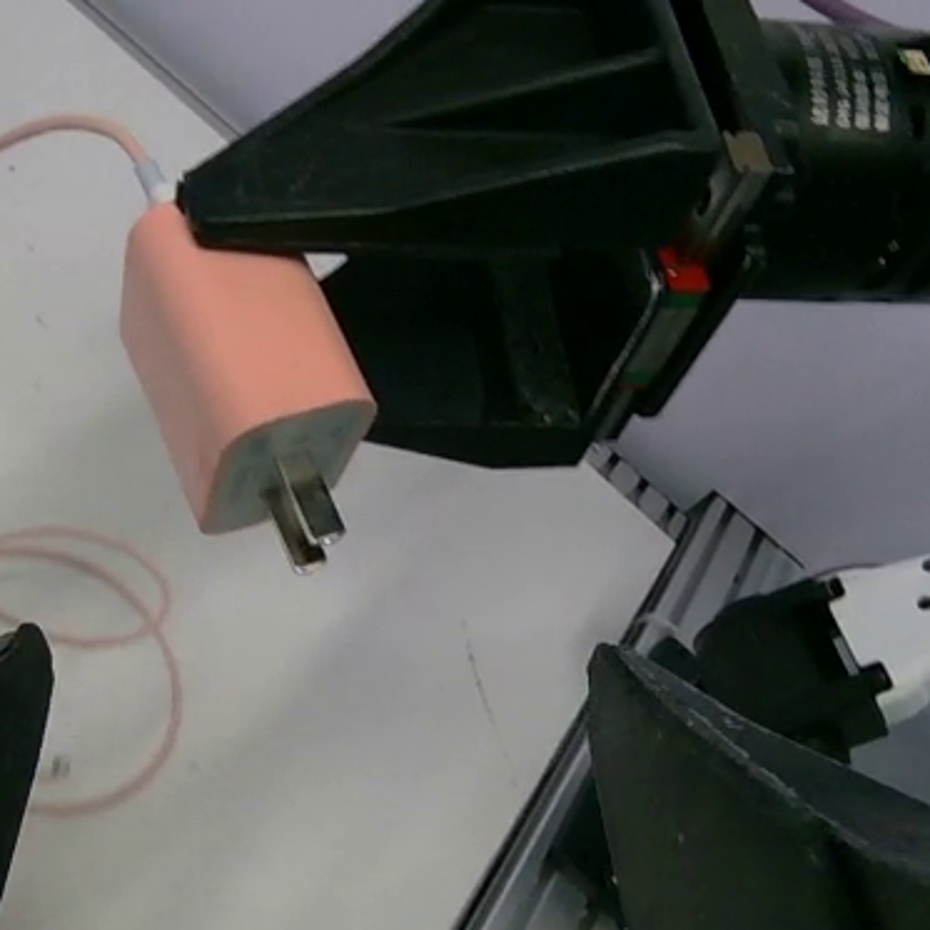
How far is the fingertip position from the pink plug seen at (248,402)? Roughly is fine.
Approximately 4 cm.

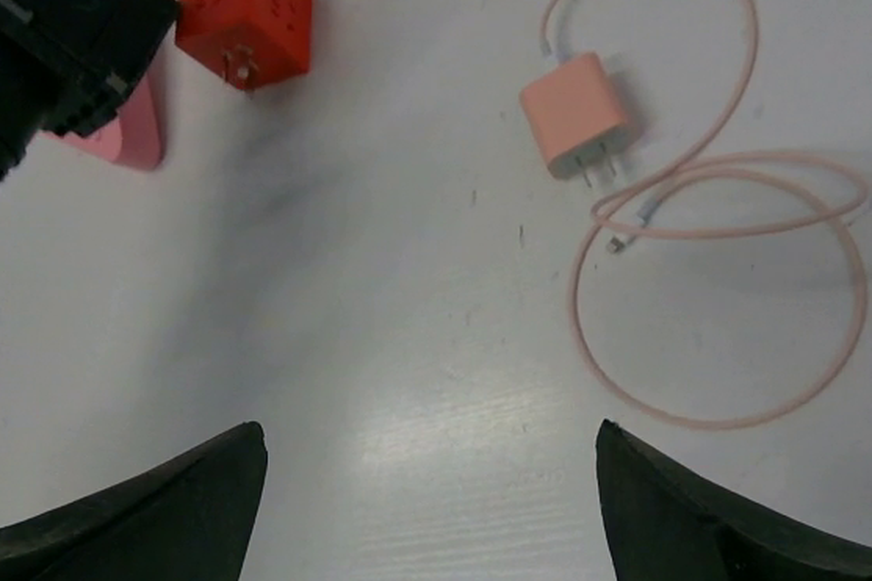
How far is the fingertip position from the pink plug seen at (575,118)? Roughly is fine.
Approximately 20 cm.

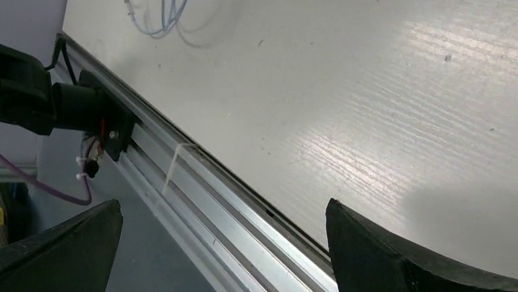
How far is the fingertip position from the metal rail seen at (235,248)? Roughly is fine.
Approximately 17 cm.

